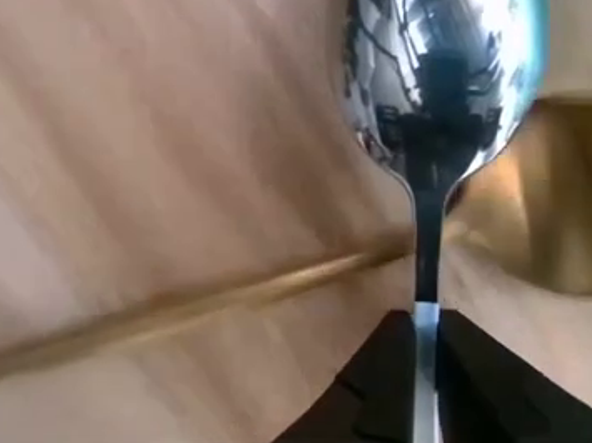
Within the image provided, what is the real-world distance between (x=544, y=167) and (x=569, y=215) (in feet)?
0.034

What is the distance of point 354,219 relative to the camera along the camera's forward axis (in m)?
0.111

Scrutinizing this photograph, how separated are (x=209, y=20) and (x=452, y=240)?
6.3 centimetres

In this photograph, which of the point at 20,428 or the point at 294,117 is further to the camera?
the point at 20,428

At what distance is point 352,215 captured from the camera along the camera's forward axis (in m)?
0.111

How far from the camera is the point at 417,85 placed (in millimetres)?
82

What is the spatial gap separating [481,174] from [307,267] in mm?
41

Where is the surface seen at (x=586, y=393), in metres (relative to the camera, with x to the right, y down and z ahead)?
(0.068, 0.040, 0.117)

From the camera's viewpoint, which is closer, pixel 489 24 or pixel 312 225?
pixel 489 24

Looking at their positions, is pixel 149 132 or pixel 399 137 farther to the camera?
pixel 149 132

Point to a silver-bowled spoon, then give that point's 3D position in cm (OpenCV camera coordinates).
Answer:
(439, 42), at (2.2, -2.7, 8.0)

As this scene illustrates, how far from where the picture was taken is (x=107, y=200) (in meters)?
0.116

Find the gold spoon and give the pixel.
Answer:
(589, 192)

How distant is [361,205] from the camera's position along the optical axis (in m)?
0.110

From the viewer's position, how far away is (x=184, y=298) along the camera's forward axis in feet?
0.397

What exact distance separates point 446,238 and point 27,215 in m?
0.086

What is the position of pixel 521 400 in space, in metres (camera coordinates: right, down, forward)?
(0.028, 0.022, 0.064)

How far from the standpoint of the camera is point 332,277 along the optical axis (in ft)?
0.378

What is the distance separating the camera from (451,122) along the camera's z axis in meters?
0.083
